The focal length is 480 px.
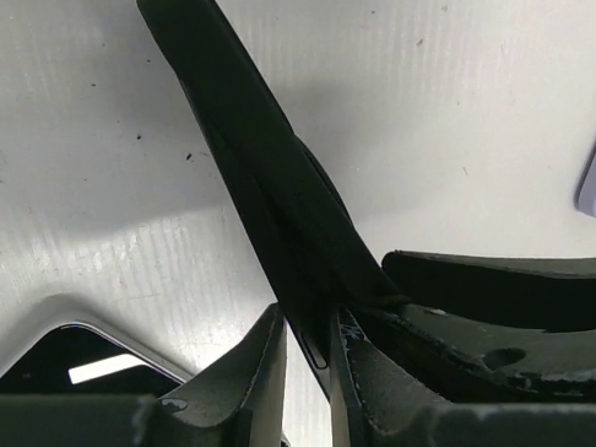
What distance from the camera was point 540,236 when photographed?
242 millimetres

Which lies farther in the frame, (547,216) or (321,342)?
(547,216)

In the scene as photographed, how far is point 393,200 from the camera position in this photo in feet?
0.65

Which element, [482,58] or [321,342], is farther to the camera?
[482,58]

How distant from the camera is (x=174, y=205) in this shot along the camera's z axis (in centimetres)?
16.5

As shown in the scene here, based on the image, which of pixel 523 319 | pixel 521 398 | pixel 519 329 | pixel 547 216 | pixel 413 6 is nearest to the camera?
pixel 521 398

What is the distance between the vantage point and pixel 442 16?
174 millimetres

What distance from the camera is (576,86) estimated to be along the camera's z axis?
0.21 meters

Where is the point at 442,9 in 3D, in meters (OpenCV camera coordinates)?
(0.051, -0.075, 0.173)

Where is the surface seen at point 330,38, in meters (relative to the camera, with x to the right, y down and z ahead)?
(0.011, -0.060, 0.162)

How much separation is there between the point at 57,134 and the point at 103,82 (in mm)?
20

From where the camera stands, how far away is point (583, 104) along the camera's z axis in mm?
217

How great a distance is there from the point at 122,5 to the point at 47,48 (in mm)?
23

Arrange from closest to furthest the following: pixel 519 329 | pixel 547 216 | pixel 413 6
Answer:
pixel 519 329 → pixel 413 6 → pixel 547 216

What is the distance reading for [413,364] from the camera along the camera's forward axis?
0.12 meters

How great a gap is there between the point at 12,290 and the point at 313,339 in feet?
0.32

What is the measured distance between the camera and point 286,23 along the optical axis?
0.509 feet

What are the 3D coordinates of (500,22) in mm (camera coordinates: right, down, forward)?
(77, -76, 184)

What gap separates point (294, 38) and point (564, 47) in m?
0.12

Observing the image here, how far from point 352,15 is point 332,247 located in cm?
8.3

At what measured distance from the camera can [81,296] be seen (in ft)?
0.54

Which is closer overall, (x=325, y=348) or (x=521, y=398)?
(x=521, y=398)

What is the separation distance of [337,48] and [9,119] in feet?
0.33
